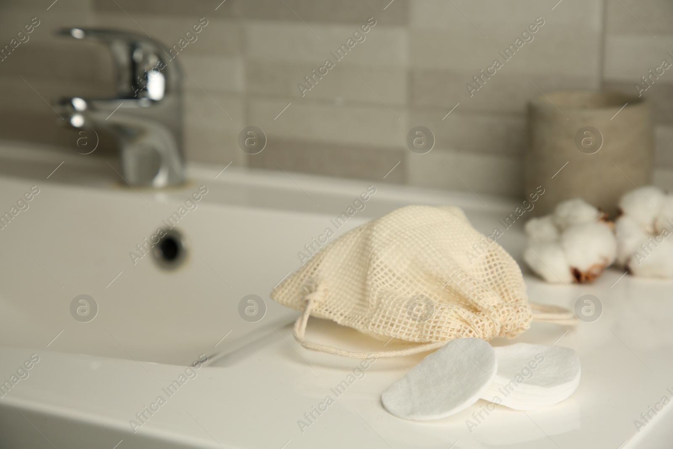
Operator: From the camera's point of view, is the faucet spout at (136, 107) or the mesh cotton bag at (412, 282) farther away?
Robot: faucet spout
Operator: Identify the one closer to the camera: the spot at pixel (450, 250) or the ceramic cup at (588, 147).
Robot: spot at pixel (450, 250)
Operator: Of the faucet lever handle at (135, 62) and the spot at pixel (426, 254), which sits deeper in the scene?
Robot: faucet lever handle at (135, 62)
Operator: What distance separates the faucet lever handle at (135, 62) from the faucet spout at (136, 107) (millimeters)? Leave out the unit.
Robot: 34
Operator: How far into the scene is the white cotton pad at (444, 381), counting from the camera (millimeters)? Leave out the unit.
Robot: 491
